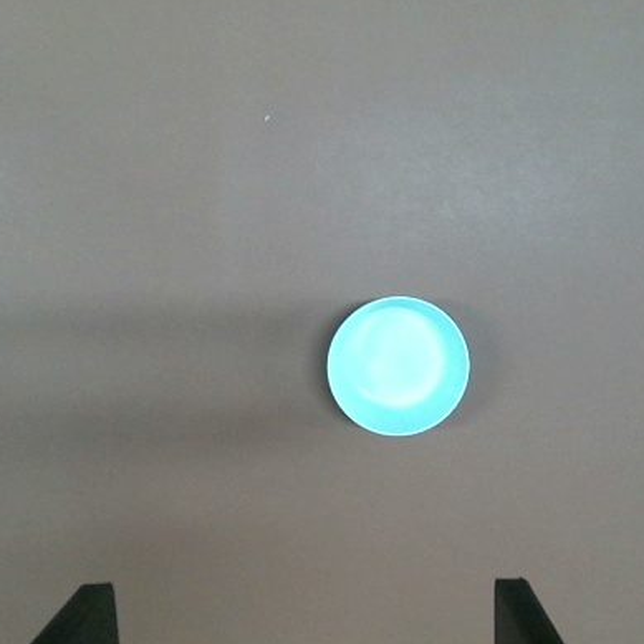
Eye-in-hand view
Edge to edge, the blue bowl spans 125 millimetres.
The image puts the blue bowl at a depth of 575 millimetres.
